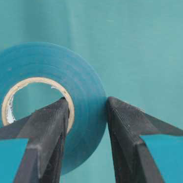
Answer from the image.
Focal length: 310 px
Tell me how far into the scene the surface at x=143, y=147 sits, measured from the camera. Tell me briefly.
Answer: Depth: 3.3 inches.
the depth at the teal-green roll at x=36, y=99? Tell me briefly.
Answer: 9.0 inches, roughly.
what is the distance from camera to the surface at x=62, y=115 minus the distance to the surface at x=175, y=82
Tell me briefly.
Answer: -4.8 inches, approximately.
